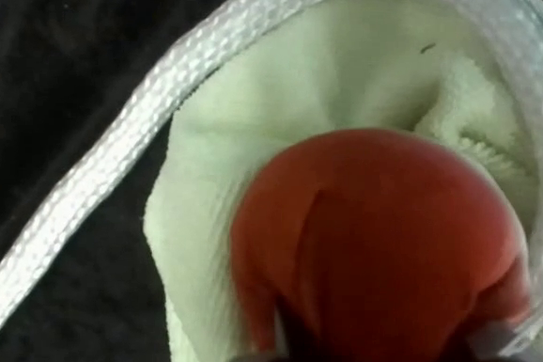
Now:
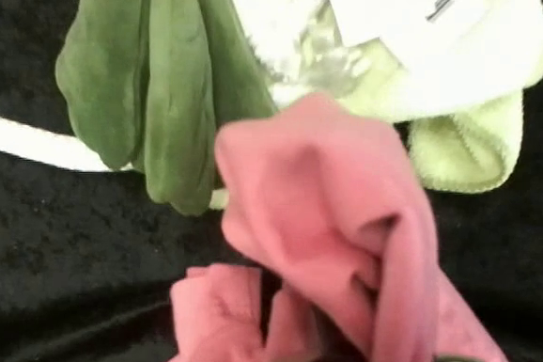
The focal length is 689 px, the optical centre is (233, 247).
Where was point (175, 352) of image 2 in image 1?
out of view
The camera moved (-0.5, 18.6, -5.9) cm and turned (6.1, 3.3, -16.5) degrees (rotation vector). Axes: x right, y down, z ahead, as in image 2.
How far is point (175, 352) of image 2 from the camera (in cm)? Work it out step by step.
In image 1: out of view, so can't triangulate
Depth by eye ~ 30.4 cm
